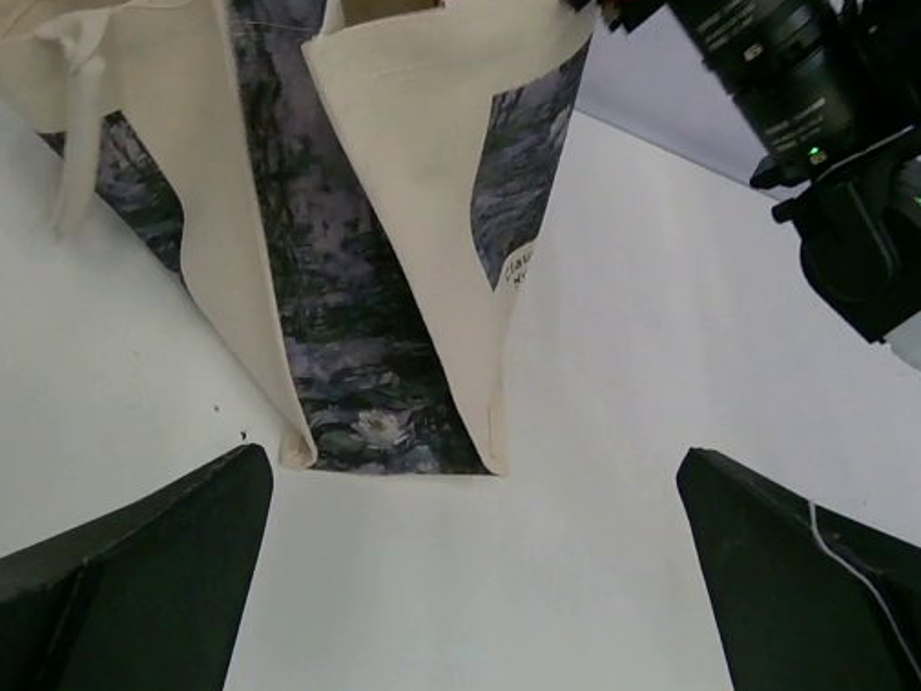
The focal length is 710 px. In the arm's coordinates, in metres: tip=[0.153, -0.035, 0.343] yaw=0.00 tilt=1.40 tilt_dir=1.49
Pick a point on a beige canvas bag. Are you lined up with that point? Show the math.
Beige canvas bag: at (378, 203)
Going straight down, the gripper lands at: (229, 655)
Error right in the picture ≈ 0.008 m
Error up in the picture ≈ 0.192 m
Picture right, in the arm's axes = (cos(yaw), sin(yaw)) = (cos(0.00), sin(0.00)) = (1.000, 0.000)
Picture up, in the arm's axes = (-sin(yaw), cos(yaw)) = (0.000, 1.000)
Move = error right × picture right + error up × picture up = 0.008 × (1.000, 0.000) + 0.192 × (0.000, 1.000) = (0.008, 0.192) m
Goal = tip + move = (0.153, -0.035) + (0.008, 0.192) = (0.161, 0.157) m
Length of the move = √(0.008² + 0.192²) = 0.192 m
Lined up (within 0.02 m)? 0.192 ≥ 0.02, so no
